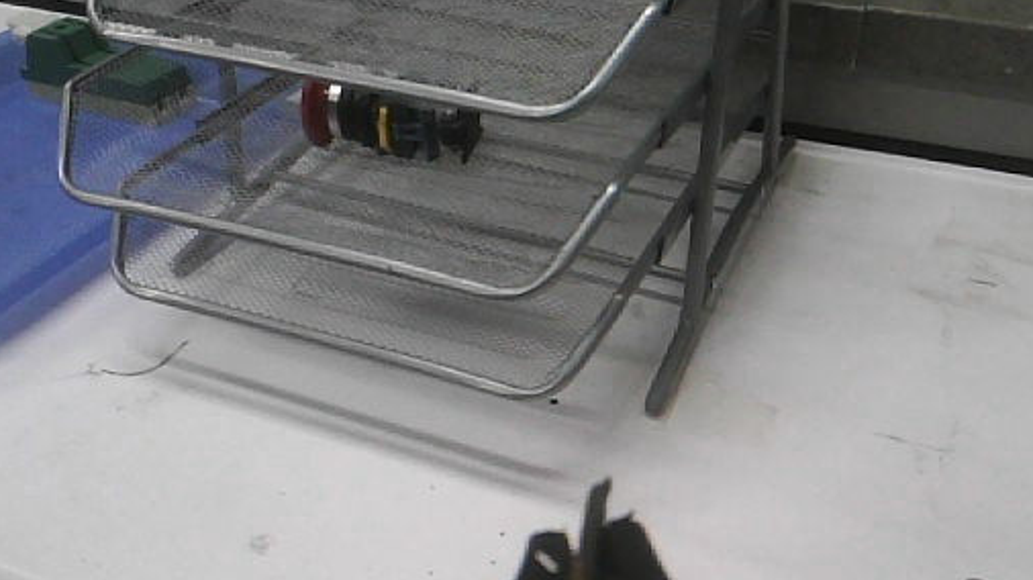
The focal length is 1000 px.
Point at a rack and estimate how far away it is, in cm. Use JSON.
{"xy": [576, 5], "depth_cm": 44.9}
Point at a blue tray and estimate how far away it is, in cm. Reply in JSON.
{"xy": [15, 235], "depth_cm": 58.2}
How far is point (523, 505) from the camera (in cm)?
42.7
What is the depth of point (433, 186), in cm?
61.2
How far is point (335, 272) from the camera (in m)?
0.556
